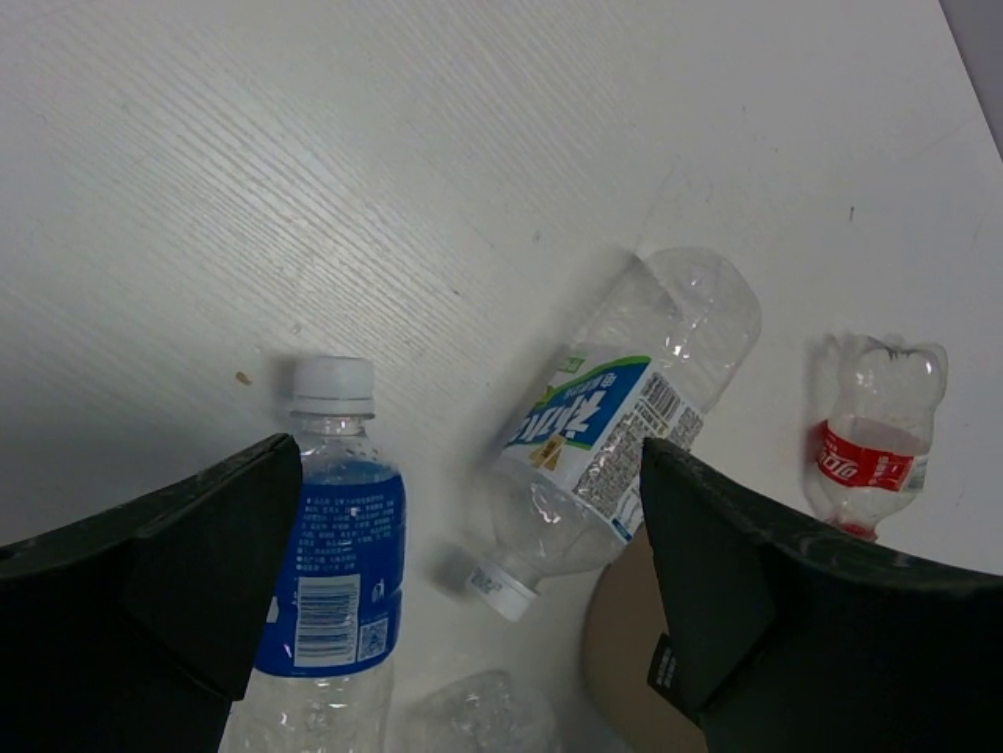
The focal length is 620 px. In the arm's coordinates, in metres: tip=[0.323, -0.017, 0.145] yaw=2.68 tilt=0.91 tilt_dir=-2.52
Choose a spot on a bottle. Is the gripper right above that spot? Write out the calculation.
Bottle: pixel (663, 345)
Where the gripper would land: (346, 403)
Gap right in the picture ≈ 0.137 m
Gap up in the picture ≈ 0.019 m
Picture right, in the arm's axes = (cos(yaw), sin(yaw)) = (cos(2.68), sin(2.68)) = (-0.895, 0.445)
Picture up, in the arm's axes = (-sin(yaw), cos(yaw)) = (-0.445, -0.895)
Move = gap right · picture right + gap up · picture up = 0.137 · (-0.895, 0.445) + 0.019 · (-0.445, -0.895) = (-0.131, 0.044) m
New position = tip + move = (0.323, -0.017) + (-0.131, 0.044) = (0.192, 0.027) m
Length of the move = √((-0.131)² + 0.044²) = 0.138 m
Lined up (within 0.02 m)? 0.138 ≥ 0.02, so no
